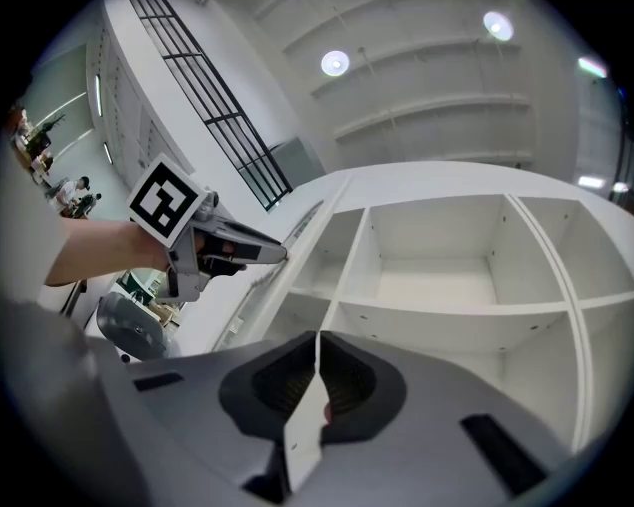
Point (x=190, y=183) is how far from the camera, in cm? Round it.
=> 10
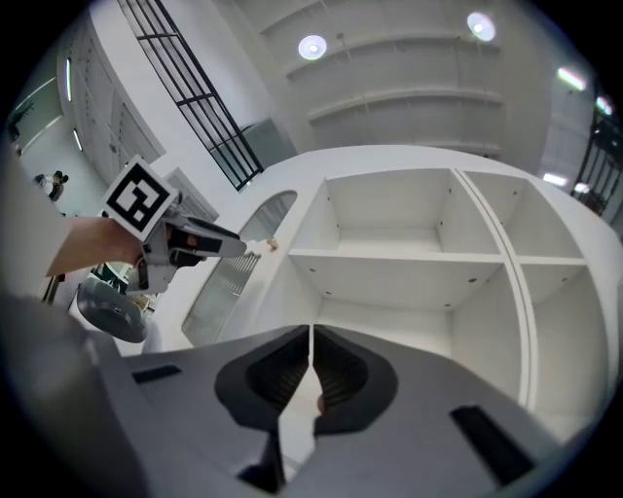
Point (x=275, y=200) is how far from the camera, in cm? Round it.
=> 52
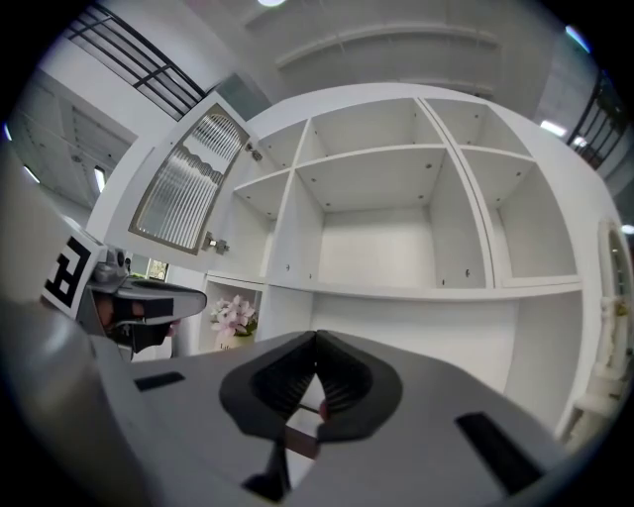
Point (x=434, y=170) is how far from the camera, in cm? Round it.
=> 30
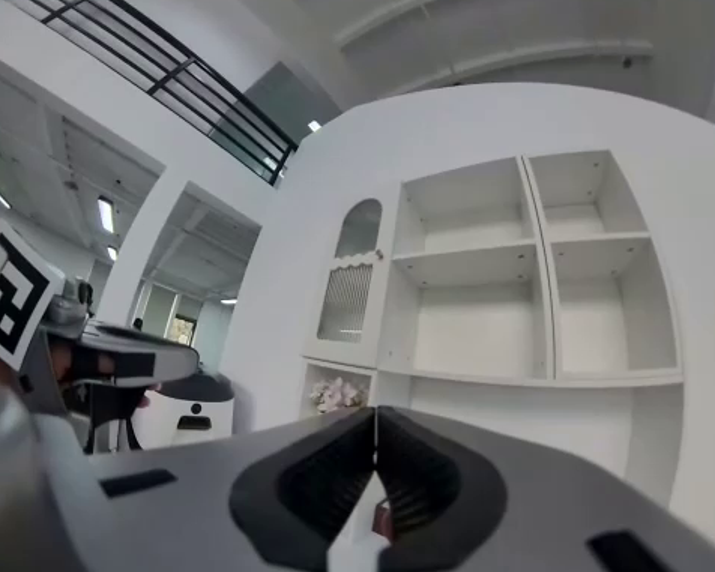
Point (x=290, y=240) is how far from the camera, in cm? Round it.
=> 161
